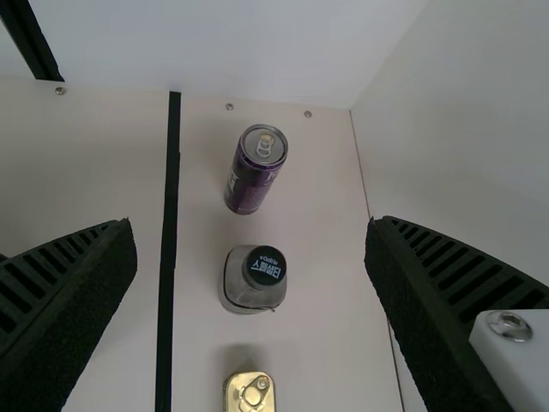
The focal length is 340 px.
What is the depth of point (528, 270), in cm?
30.7
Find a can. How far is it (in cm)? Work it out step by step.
Pixel: (262, 149)
Opposite edges: (233, 163), (275, 176)
Apparent span = √((275 − 233)² + (176 − 163)²) = 44 px
Actual span ≈ 5.2 cm
Depth = focal length × actual span ÷ apparent span = 340 × 5.2 ÷ 44 = 40.2 cm
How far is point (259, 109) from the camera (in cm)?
58.1
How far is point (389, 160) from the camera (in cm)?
51.4
